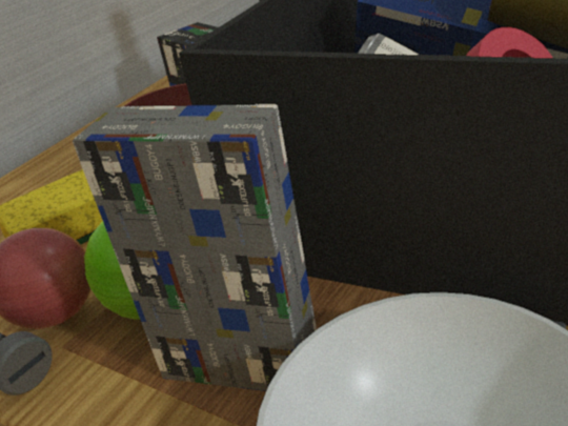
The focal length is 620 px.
So how far away from us is the point at (182,332) in this picture? Answer: 36.5 centimeters
Has the bolt at (12,359) got more than 16 centimeters of space between it and the camera? Answer: yes
Could you work out the distance between the bolt at (12,359) and the box at (204,236)? Answer: 16.6 centimeters
How far apart, point to point, are the ball at (37,278) and the point at (11,403)? Answer: 8.0 centimeters
What is the distance between the camera and the ball at (37,278)? Answer: 41.7 centimeters
Estimate how far from the lens the box at (204,236) is. Answer: 31.6 centimeters
